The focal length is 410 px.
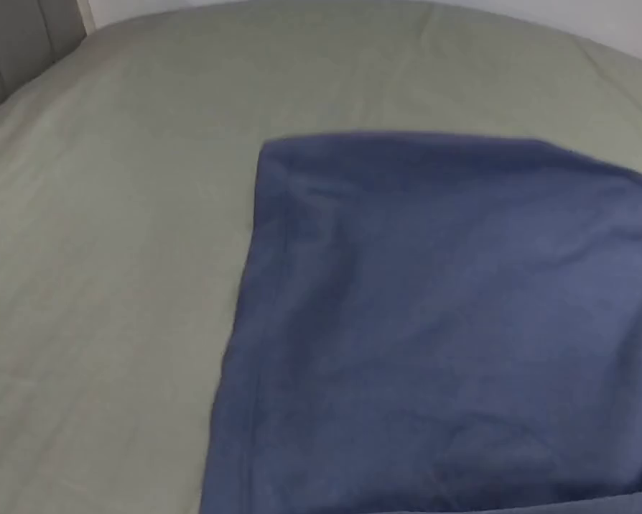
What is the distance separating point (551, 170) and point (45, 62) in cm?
83.8

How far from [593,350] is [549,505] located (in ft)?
0.288

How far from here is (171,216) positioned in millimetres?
235

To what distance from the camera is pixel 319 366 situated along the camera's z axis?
157mm

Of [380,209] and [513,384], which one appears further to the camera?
[380,209]

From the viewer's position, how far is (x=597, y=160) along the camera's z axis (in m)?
0.282

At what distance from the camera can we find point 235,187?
0.251 m

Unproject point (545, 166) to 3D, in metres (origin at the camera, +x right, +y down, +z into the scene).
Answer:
(0.158, -0.073, 0.265)

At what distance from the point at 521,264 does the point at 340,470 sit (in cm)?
14.3

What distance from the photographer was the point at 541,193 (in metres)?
0.242

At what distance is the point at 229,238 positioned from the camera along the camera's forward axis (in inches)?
8.60

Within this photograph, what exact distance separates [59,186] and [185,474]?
0.251 meters

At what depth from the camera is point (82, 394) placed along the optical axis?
15.4 centimetres

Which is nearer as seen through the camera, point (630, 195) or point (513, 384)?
point (513, 384)

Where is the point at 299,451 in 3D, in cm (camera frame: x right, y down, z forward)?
(-0.8, 6.8, 13.3)

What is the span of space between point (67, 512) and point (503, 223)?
10.16 inches

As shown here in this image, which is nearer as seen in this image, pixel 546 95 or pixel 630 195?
pixel 630 195

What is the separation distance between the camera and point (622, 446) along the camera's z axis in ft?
0.420

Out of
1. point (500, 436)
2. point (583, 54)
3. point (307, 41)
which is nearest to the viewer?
point (500, 436)

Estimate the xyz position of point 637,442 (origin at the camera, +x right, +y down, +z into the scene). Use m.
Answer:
(0.139, 0.071, 0.128)

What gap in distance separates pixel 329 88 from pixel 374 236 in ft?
0.687

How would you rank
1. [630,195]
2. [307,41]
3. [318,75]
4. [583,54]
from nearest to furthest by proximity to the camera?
[630,195] → [318,75] → [307,41] → [583,54]

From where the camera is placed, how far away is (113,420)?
0.146 m
